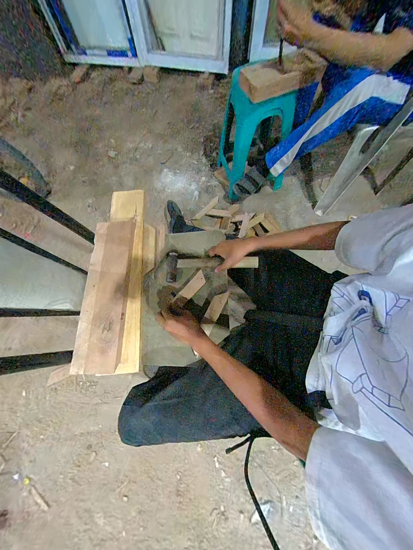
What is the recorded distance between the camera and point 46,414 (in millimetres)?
814

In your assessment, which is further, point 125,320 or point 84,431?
point 84,431

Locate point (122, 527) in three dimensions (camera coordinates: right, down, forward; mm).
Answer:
(-308, 932, 683)

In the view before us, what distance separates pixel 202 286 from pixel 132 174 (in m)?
1.103

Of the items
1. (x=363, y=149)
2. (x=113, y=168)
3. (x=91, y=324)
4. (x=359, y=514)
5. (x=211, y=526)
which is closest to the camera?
(x=359, y=514)

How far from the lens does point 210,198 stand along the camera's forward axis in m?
1.208

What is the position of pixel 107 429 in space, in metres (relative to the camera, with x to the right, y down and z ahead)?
(-0.416, 0.653, 0.783)

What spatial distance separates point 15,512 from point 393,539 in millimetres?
1239

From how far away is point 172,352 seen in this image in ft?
1.598

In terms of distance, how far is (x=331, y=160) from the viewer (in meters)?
0.920

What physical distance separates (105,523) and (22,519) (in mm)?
316

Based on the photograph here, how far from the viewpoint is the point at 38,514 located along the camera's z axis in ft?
2.285

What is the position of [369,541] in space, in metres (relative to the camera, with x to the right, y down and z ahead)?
(0.145, 0.238, 0.165)

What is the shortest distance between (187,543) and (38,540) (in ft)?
1.784

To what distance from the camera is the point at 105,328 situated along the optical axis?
46.9 centimetres

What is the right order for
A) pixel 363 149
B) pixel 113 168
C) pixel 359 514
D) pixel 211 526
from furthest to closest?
pixel 113 168, pixel 363 149, pixel 211 526, pixel 359 514

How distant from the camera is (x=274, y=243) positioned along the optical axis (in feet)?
1.469

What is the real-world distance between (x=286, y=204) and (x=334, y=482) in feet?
3.976

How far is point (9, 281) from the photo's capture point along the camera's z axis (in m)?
0.364

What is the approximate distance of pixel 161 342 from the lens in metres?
0.495

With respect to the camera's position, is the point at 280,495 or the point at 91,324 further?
the point at 280,495

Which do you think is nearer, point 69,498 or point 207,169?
point 69,498

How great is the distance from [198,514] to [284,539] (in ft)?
1.017
